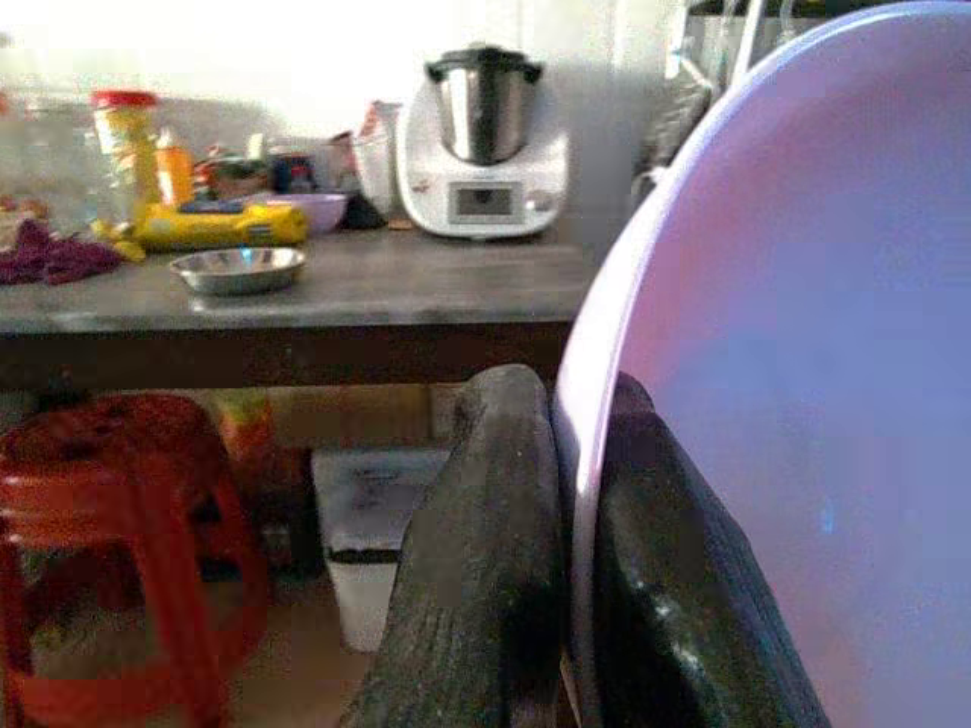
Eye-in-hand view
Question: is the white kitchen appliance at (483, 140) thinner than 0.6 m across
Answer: yes

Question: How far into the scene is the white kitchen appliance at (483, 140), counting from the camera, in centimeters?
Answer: around 99.5 cm

